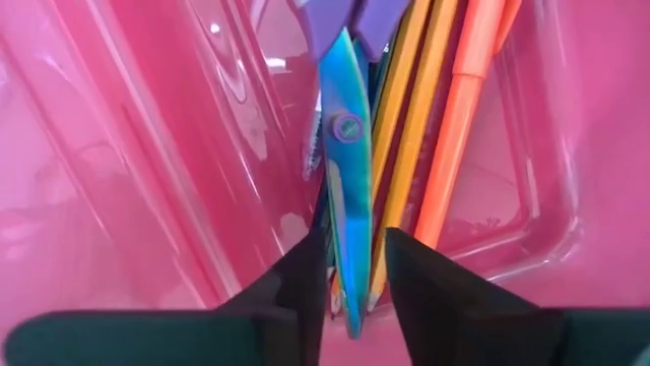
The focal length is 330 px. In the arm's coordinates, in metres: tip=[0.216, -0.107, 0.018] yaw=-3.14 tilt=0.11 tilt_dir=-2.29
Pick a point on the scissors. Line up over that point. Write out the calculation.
Scissors: at (348, 25)
Where the gripper would land: (358, 243)
Error right in the picture ≈ -0.005 m
Error up in the picture ≈ 0.065 m
Picture right, in the arm's axes = (cos(yaw), sin(yaw)) = (cos(-3.14), sin(-3.14)) = (-1.000, -0.002)
Picture up, in the arm's axes = (-sin(yaw), cos(yaw)) = (0.002, -1.000)
Move = error right × picture right + error up × picture up = -0.005 × (-1.000, -0.002) + 0.065 × (0.002, -1.000) = (0.005, -0.065) m
New position = tip + move = (0.216, -0.107) + (0.005, -0.065) = (0.221, -0.172) m
Length of the move = √(0.005² + (-0.065)²) = 0.065 m
Already lined up (within 0.02 m)? 0.065 ≥ 0.02, so no
